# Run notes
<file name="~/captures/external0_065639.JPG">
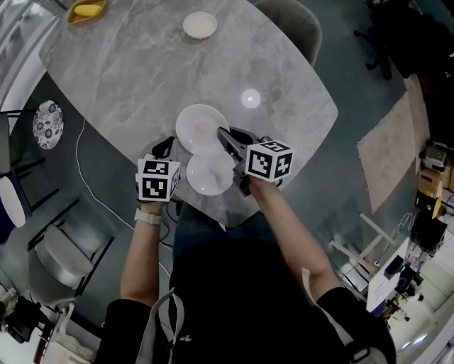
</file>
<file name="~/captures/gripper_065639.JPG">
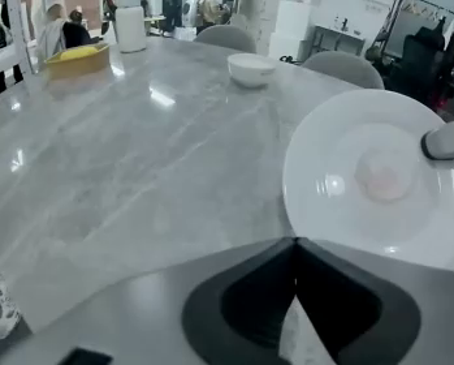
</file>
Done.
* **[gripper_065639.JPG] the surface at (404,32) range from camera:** 1401 millimetres.
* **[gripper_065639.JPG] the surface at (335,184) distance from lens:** 134 millimetres.
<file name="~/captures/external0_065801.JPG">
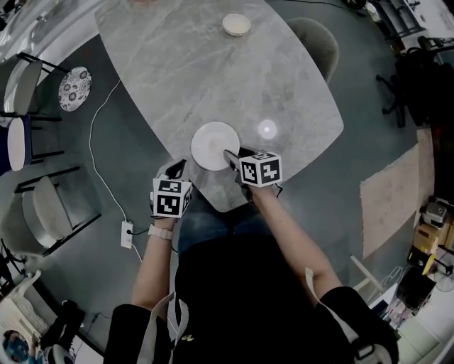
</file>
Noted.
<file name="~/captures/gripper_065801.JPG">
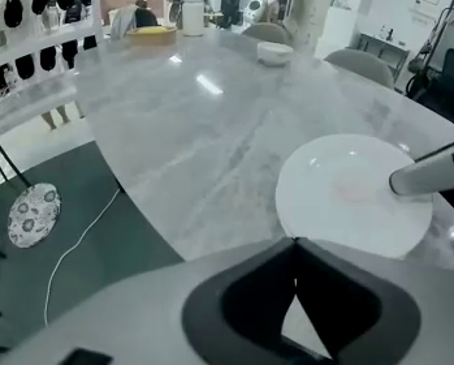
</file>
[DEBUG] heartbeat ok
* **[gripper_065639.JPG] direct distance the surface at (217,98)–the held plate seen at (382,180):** 291 millimetres.
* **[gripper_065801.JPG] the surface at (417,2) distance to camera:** 1045 millimetres.
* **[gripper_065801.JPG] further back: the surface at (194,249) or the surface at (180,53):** The surface at (180,53).
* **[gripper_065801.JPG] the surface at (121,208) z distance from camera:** 1061 millimetres.
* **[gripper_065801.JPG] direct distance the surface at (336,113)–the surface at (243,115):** 179 millimetres.
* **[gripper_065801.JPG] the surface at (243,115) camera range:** 304 millimetres.
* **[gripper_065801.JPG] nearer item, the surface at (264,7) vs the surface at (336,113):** The surface at (336,113).
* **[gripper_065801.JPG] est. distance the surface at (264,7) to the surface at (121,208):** 3137 millimetres.
